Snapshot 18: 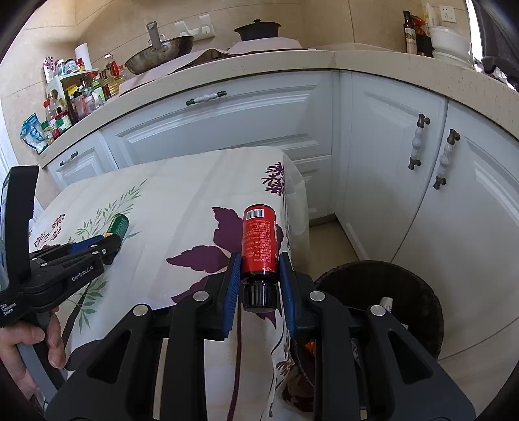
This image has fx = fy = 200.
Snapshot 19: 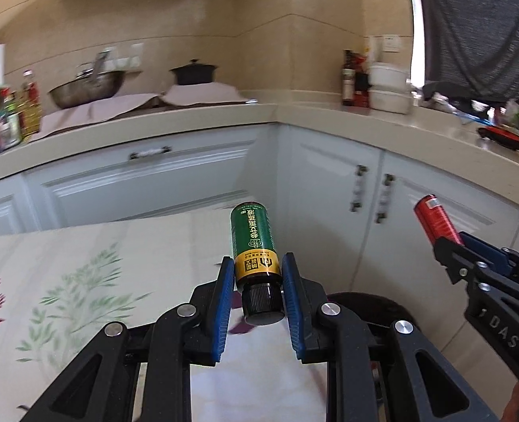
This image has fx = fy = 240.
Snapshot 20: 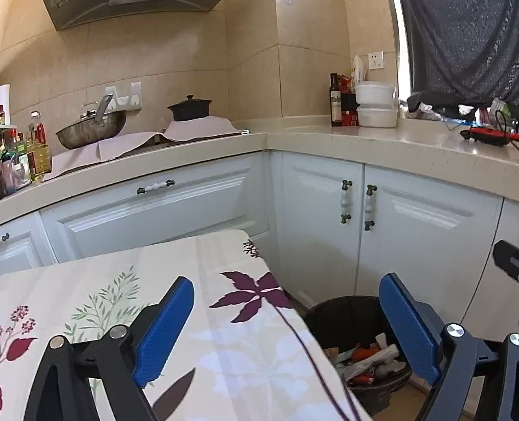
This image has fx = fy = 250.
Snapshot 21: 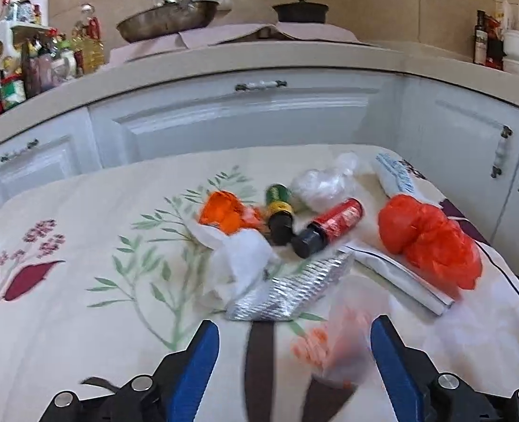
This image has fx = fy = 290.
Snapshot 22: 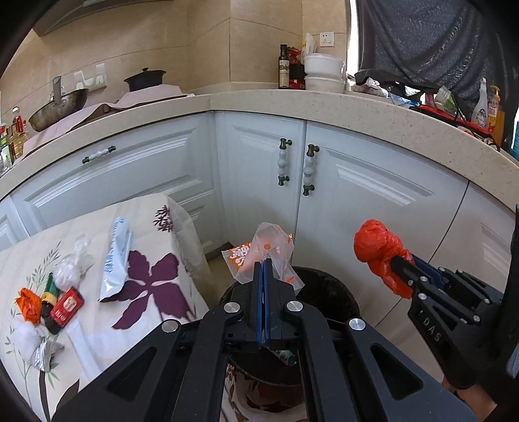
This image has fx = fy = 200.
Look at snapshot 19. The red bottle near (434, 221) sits 5.7 in from the camera.
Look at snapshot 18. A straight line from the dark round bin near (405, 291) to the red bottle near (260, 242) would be 13.8 in long.
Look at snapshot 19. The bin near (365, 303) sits 18.8 in from the camera.
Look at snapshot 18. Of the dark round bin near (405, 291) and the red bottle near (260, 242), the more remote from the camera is the dark round bin.
